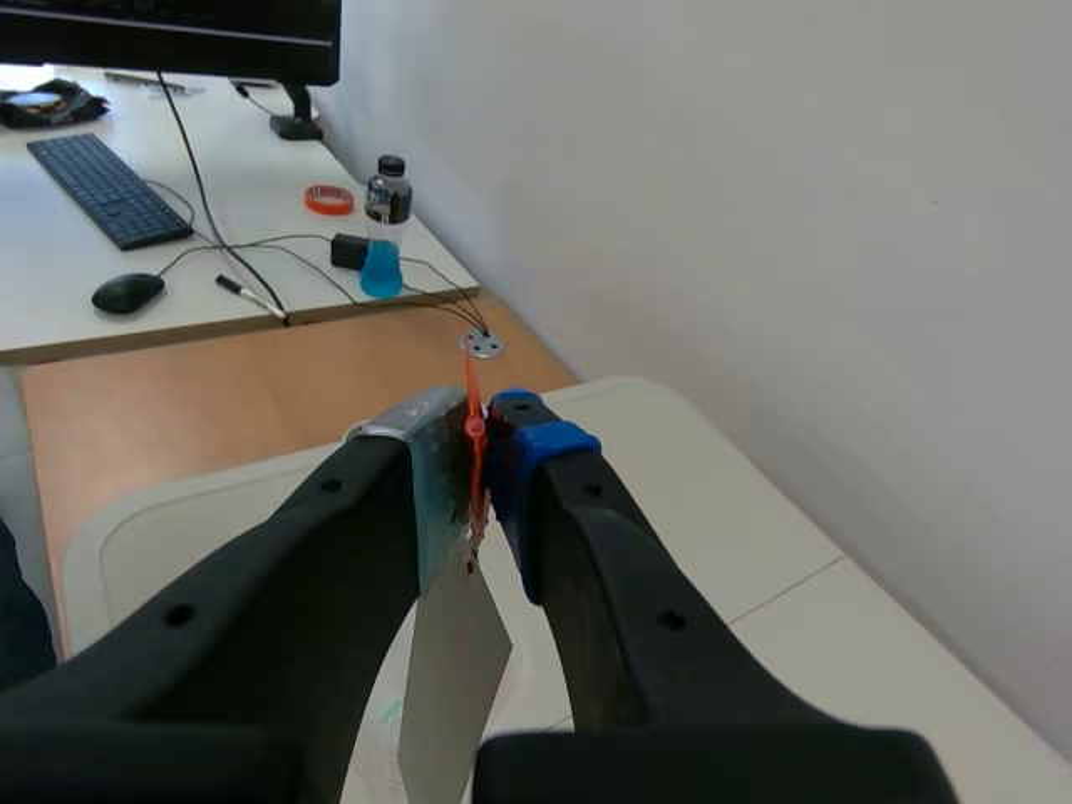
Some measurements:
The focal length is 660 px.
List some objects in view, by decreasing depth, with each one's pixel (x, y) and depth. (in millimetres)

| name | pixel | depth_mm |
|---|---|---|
| orange tape roll | [320, 198] | 1290 |
| black power adapter | [349, 252] | 1111 |
| black keyboard | [131, 215] | 1080 |
| plastic bottle | [387, 195] | 982 |
| black computer mouse | [124, 293] | 911 |

